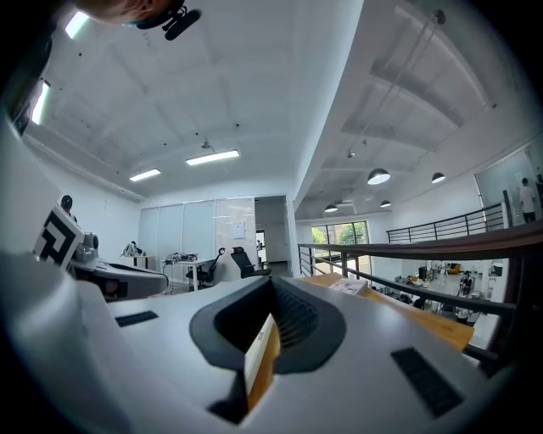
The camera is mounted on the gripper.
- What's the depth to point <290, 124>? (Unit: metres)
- The camera is 2.608 m from point <290, 124>.
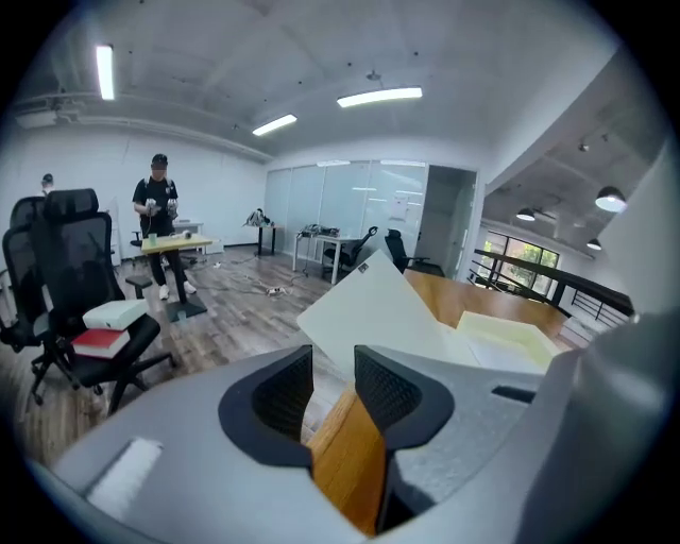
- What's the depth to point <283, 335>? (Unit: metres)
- The camera is 1.318 m from point <283, 335>.
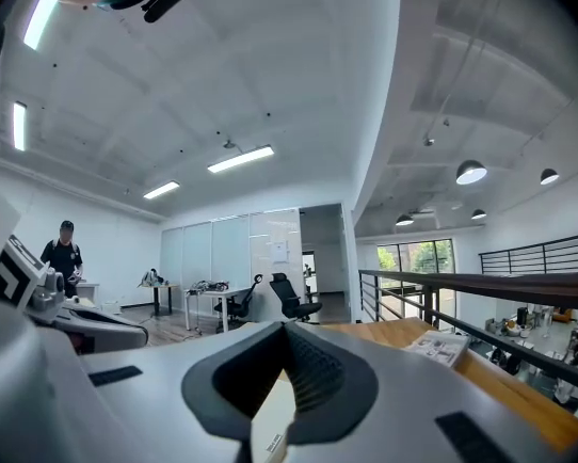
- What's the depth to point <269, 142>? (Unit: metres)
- The camera is 3.073 m from point <269, 142>.
